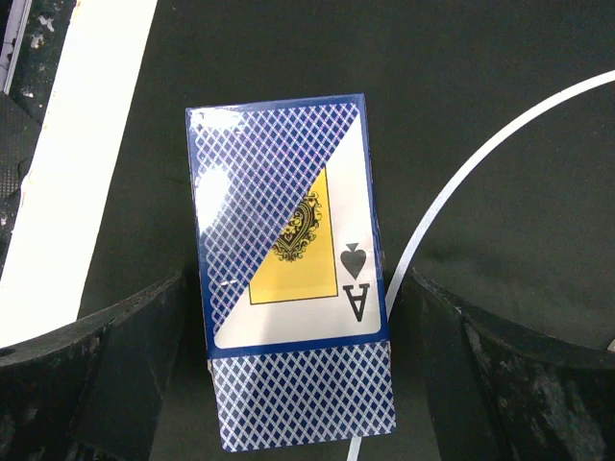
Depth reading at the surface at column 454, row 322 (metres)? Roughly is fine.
around 0.10 meters
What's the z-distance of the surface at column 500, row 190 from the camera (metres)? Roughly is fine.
around 0.16 meters
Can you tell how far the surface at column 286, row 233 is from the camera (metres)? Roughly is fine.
around 0.13 meters
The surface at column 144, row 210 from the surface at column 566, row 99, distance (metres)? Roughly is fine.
around 0.18 meters
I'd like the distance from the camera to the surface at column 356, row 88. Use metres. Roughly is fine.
around 0.16 meters
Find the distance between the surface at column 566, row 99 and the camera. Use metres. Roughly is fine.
around 0.16 meters
